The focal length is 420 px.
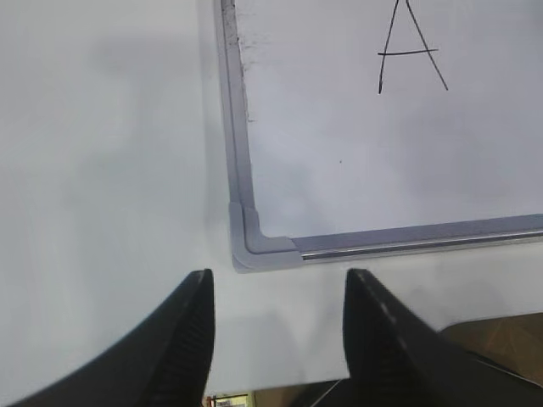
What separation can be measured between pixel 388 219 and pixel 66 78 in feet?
0.880

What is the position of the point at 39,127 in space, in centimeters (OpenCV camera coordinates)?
(-17.4, -4.6, 31.5)

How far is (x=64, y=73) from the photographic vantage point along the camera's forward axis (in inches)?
13.11

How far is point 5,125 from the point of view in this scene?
31.6cm

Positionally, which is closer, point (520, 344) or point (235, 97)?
point (520, 344)

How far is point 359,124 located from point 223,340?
182mm

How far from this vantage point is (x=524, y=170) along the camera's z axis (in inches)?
11.98

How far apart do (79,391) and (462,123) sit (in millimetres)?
318

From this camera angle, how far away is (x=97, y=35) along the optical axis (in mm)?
346

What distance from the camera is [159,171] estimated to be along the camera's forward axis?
0.303 m

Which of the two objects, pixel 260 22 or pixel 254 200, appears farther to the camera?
pixel 260 22

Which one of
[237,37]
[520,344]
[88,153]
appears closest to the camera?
[520,344]

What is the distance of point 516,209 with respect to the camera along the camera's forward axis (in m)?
0.294

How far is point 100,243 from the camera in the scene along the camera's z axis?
0.284 meters

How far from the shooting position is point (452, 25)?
0.351 m

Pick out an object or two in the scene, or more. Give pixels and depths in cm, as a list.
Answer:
- letter [408,47]: 34.2 cm

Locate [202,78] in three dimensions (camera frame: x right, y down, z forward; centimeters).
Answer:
(-5.5, -8.8, 33.2)

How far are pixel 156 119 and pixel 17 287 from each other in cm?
14.7
